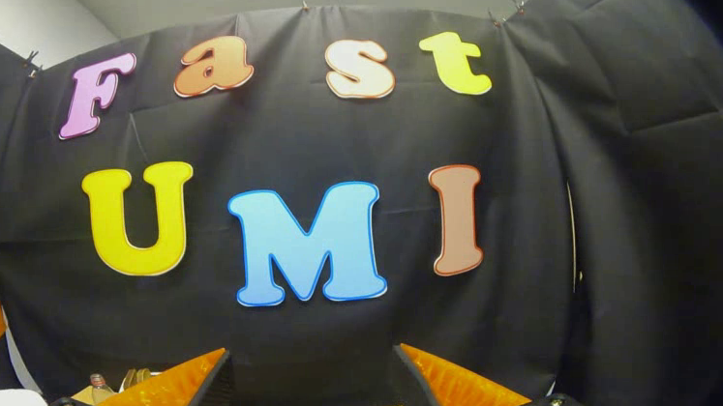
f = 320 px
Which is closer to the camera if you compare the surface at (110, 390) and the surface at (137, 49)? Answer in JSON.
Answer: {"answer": "surface at (110, 390)"}
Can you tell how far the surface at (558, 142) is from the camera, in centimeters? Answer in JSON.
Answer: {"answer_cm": 76.8}
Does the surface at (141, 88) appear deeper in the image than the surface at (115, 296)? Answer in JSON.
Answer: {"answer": true}
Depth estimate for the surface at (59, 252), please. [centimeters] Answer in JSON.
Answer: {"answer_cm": 54.0}
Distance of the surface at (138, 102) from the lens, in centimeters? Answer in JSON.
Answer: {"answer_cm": 68.6}
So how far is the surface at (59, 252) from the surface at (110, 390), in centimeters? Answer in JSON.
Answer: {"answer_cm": 47.5}
